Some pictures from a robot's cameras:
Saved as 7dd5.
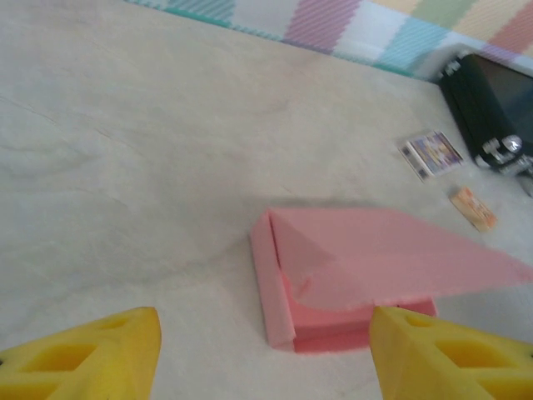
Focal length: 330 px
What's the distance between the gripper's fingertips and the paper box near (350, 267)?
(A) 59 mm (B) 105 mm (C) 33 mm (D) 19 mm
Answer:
B
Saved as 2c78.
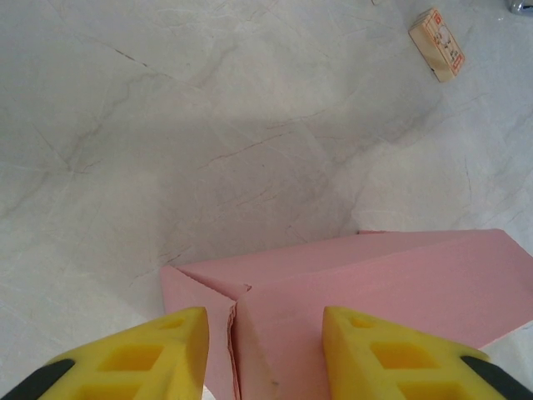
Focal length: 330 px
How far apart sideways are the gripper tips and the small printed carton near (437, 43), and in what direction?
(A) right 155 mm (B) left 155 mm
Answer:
A
